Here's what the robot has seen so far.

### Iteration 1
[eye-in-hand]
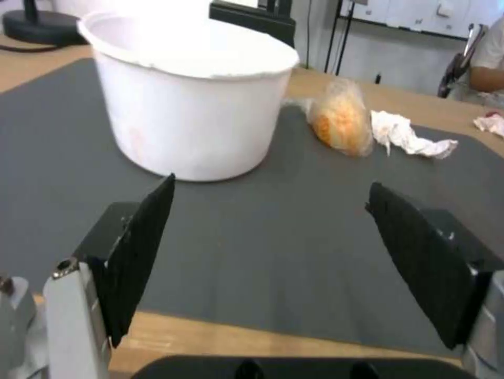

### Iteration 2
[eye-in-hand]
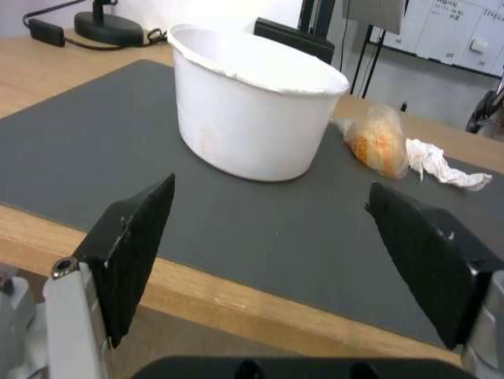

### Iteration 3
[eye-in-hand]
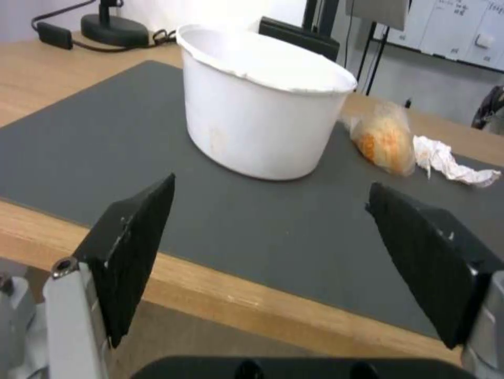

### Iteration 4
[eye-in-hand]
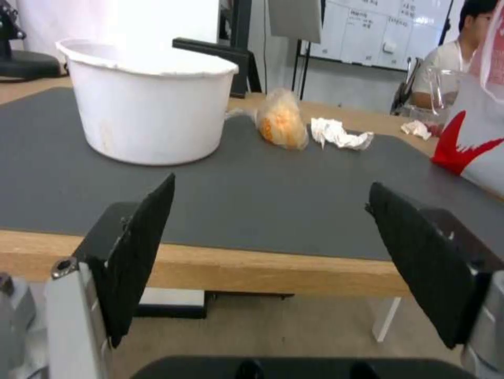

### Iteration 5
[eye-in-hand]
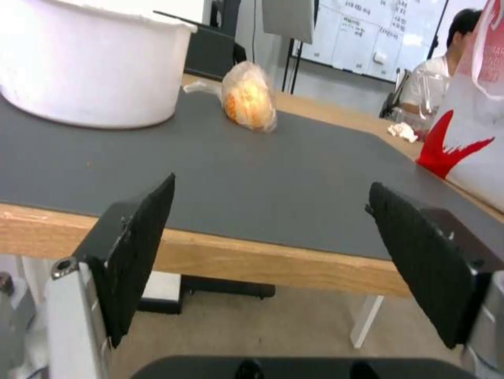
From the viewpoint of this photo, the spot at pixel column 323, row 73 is 298 cm away.
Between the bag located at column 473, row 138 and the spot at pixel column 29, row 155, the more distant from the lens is the bag located at column 473, row 138.
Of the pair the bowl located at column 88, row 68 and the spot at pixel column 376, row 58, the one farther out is the spot at pixel column 376, row 58.
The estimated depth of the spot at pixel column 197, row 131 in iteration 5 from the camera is 32 cm.
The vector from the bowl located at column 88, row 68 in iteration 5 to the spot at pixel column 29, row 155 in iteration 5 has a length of 7 cm.
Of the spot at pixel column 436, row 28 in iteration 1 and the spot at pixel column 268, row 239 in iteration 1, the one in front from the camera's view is the spot at pixel column 268, row 239 in iteration 1.
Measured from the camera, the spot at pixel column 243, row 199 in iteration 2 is 26 cm away.
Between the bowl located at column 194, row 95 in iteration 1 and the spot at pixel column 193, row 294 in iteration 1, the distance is 11 cm.
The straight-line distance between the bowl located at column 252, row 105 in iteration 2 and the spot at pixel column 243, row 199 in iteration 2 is 7 cm.
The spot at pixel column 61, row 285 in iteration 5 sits 7 cm from the camera.
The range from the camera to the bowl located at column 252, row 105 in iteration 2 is 24 cm.
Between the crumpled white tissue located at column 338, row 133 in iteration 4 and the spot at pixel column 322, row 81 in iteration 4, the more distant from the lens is the spot at pixel column 322, row 81 in iteration 4.
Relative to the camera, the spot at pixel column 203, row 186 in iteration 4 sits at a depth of 29 cm.
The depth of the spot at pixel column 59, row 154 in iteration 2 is 24 cm.
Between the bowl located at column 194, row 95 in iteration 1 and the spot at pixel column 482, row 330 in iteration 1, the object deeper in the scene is the bowl located at column 194, row 95 in iteration 1.
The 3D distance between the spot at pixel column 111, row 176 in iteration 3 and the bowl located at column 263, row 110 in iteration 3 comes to 15 cm.
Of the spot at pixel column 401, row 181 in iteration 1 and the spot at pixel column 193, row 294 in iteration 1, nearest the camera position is the spot at pixel column 193, row 294 in iteration 1.
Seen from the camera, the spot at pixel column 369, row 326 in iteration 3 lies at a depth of 18 cm.
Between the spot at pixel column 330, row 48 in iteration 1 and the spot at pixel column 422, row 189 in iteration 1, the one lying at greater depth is the spot at pixel column 330, row 48 in iteration 1.
